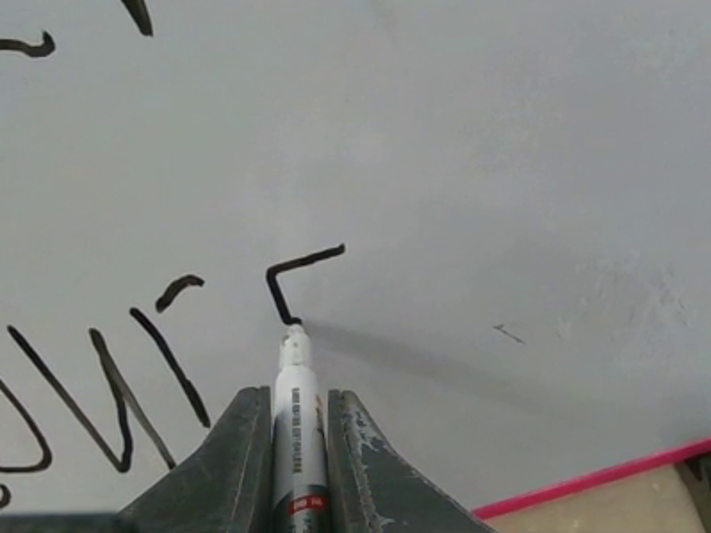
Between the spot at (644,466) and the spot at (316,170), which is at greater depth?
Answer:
spot at (644,466)
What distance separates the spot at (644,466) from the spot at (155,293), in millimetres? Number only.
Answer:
154
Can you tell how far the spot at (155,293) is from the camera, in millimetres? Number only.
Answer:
196
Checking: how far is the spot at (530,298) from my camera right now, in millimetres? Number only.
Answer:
203
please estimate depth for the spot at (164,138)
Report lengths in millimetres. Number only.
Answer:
172
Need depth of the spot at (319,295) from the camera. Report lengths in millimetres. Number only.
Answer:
198
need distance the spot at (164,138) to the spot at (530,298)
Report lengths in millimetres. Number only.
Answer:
100
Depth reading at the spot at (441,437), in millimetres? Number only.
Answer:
228
